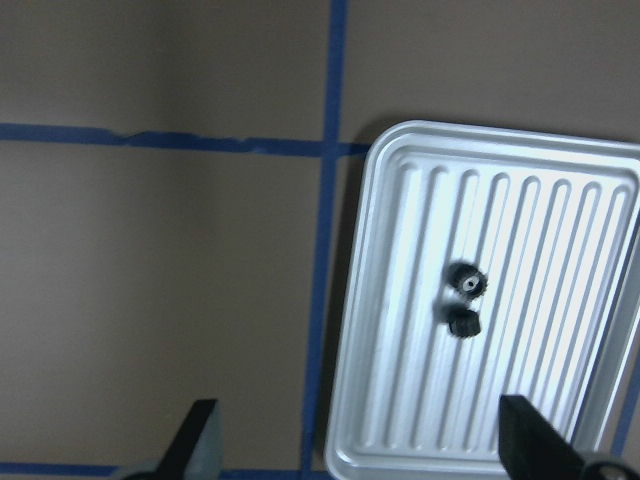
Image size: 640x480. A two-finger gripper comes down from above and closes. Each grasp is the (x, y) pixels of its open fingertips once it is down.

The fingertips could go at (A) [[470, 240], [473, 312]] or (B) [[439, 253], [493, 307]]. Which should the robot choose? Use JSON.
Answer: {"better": "B", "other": "blocked"}

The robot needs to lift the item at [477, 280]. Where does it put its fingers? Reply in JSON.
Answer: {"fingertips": [[433, 297], [502, 264]]}

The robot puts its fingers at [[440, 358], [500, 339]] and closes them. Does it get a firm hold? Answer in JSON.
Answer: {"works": false, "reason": "misses"}

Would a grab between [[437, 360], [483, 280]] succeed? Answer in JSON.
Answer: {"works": false, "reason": "blocked"}

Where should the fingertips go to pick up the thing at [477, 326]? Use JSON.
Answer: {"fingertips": [[434, 340], [489, 303]]}

